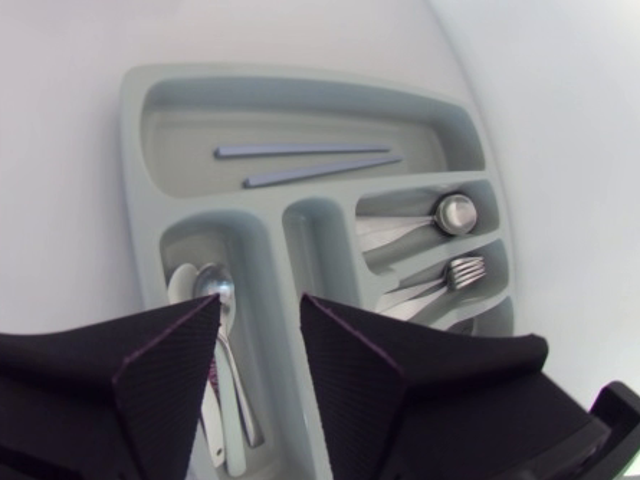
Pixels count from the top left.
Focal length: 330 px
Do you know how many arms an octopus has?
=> An octopus has eight arms.
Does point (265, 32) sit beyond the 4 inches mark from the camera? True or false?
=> True
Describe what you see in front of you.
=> I see a pale grey-green cutlery tray with several compartments. The widest one at the top holds a pair of bluish-grey chopsticks, while others hold metal forks and an assortment of spoons, and one narrow compartment in the middle looks empty. The two dark fingers of my gripper cover part of the view at the bottom.
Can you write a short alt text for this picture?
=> A robot's dark gripper reaches over a pale grey-green cutlery tray holding chopsticks, spoons and forks.
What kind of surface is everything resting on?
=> A plain white surface.
